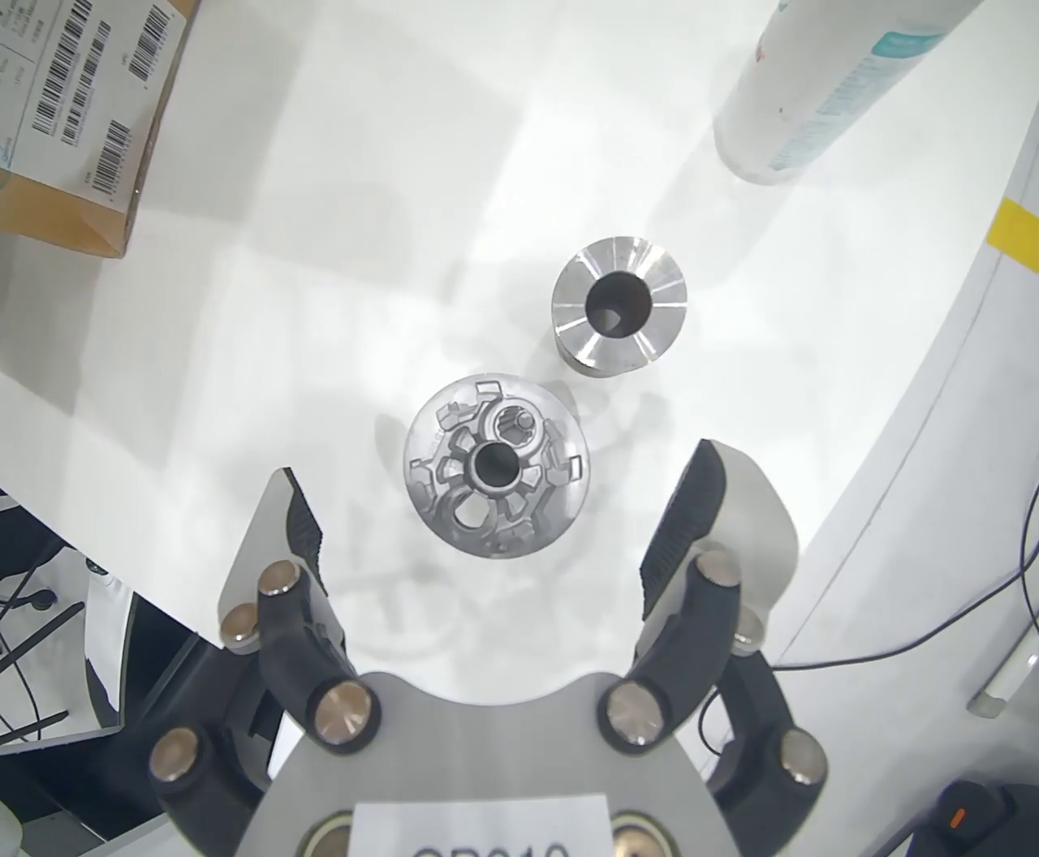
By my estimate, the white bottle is 91mm from the camera.
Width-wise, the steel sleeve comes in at 38mm.
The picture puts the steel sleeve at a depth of 107mm.
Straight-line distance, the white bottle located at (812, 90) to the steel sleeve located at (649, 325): 74mm.
